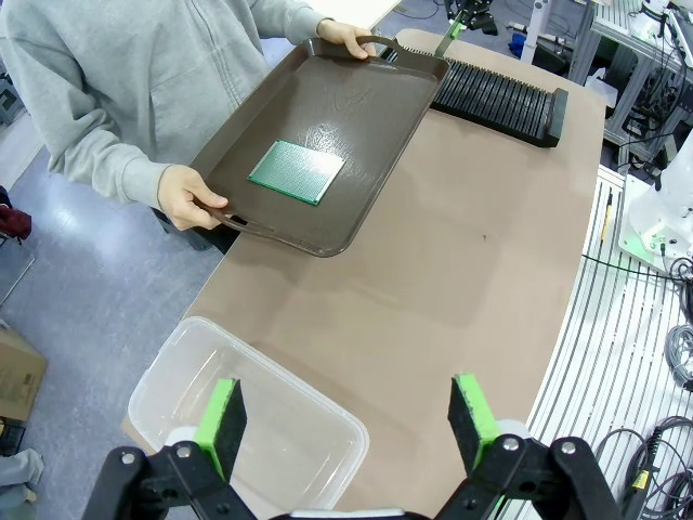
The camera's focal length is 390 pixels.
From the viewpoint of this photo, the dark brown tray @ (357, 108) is 59 cm away.
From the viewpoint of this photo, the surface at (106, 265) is 170 cm away.
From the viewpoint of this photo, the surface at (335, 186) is 53 cm away.
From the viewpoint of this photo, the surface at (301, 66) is 66 cm away.
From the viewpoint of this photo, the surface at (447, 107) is 78 cm away.
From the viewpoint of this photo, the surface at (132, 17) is 43 cm away.
